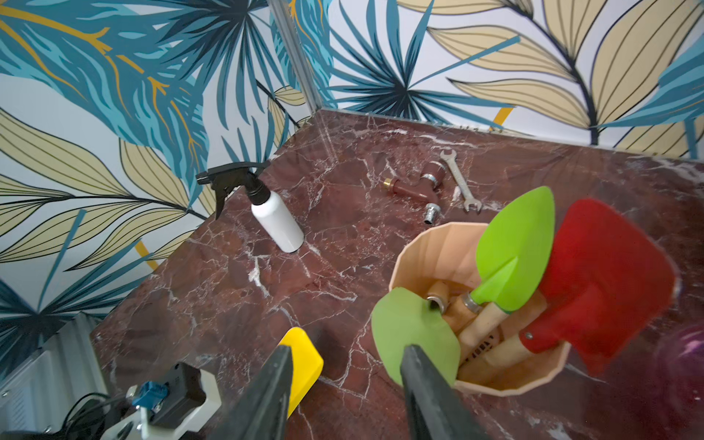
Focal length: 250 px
Fingers closer to the red shovel @ (609, 283) or the brown pipe fitting @ (421, 191)?
A) the red shovel
B) the brown pipe fitting
Answer:
A) the red shovel
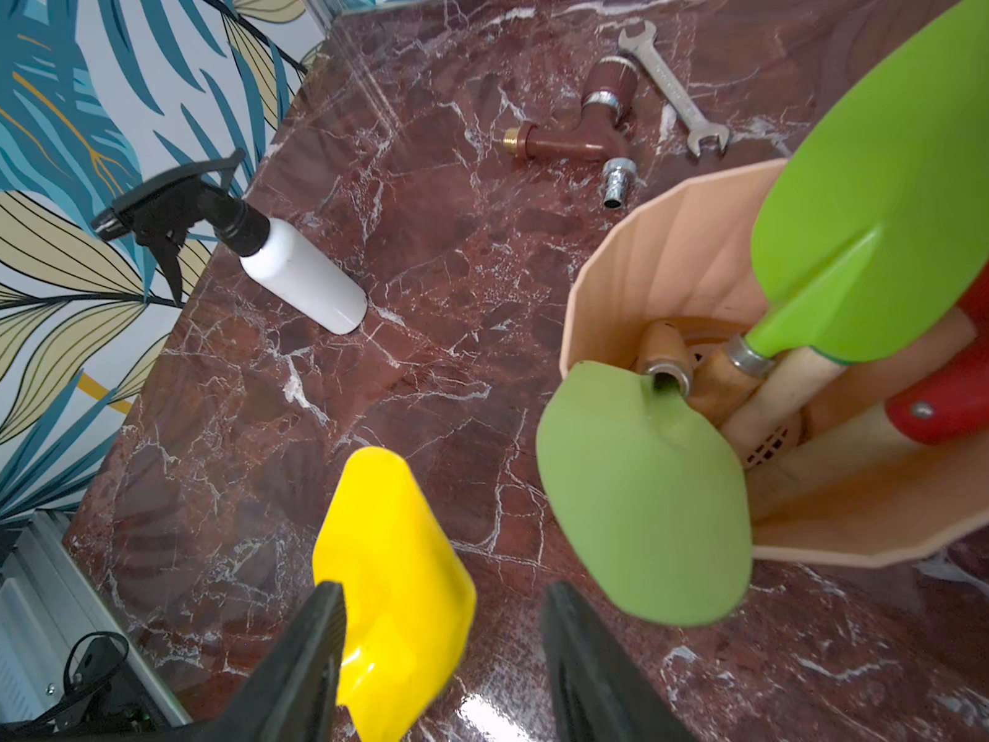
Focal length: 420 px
Fingers closer to the beige pot @ (668, 266) or the lime-green trowel @ (643, 477)?
A) the beige pot
B) the lime-green trowel
Answer:
B) the lime-green trowel
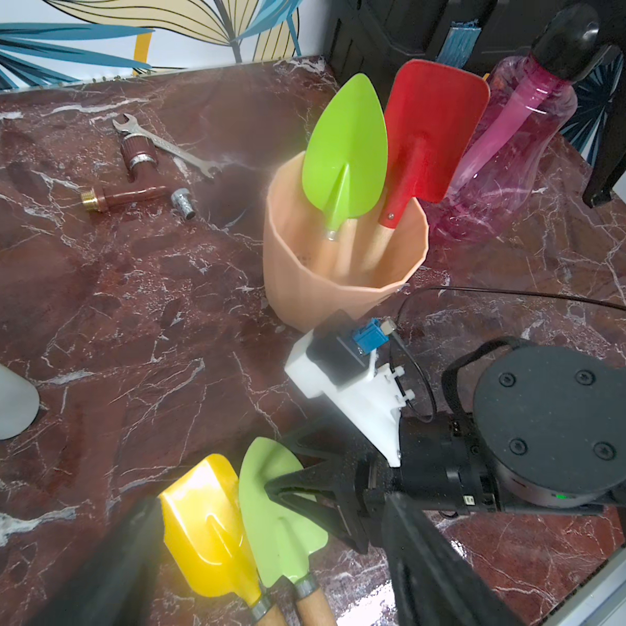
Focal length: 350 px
Fingers closer to the yellow shovel @ (204, 527) or the wrench @ (163, 144)?
A) the wrench
B) the yellow shovel
Answer:
B) the yellow shovel
